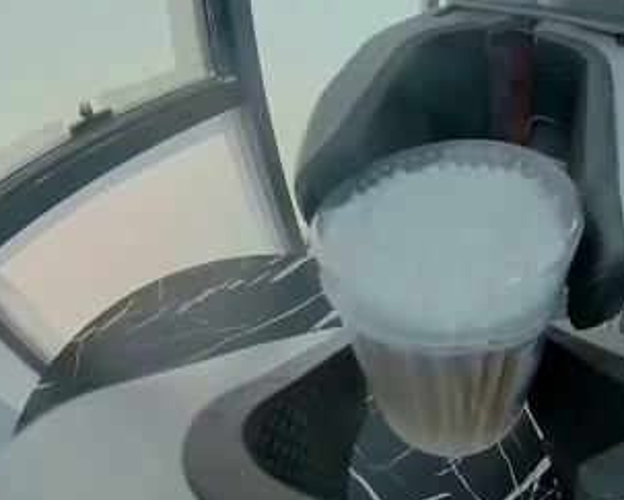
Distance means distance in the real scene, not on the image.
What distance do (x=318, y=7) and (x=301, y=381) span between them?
1.377 metres

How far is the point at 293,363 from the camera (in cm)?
9.6

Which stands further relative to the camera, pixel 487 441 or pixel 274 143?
pixel 274 143

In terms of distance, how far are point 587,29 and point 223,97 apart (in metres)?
1.018

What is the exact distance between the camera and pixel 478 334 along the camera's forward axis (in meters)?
0.058

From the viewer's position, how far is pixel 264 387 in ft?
0.286

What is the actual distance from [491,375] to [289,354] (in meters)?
0.058

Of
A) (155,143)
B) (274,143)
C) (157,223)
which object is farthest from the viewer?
(274,143)

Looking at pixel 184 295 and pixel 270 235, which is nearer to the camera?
pixel 184 295

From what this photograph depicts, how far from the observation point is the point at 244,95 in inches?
37.27

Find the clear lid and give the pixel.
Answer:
(443, 239)

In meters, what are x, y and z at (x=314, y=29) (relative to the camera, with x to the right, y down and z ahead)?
(-0.053, -0.862, 1.093)

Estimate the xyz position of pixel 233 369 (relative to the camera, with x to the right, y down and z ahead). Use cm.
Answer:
(-2.4, 3.5, 9.7)

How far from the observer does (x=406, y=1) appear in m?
1.467

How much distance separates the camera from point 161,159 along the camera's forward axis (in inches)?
36.34

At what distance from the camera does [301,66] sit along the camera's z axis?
3.696 ft

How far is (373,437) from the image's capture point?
0.374m

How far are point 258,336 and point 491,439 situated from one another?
451 millimetres

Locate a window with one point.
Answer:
[50,25]
